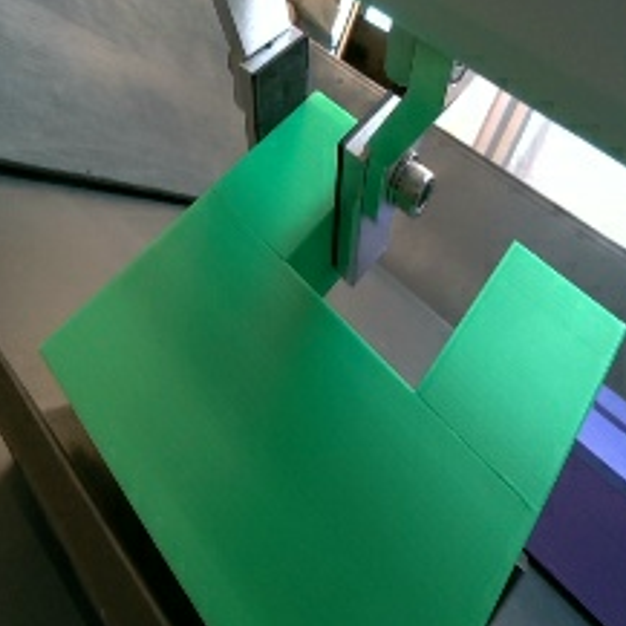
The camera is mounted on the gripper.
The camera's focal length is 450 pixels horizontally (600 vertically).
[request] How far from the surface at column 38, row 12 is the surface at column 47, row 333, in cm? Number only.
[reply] 18.5
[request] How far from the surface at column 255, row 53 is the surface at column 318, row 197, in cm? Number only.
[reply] 3.7
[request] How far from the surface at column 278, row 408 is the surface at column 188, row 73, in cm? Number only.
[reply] 34.0
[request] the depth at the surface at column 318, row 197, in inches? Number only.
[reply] 4.9
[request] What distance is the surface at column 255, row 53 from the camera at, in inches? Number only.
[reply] 5.0
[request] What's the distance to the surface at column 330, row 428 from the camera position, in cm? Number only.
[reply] 9.7
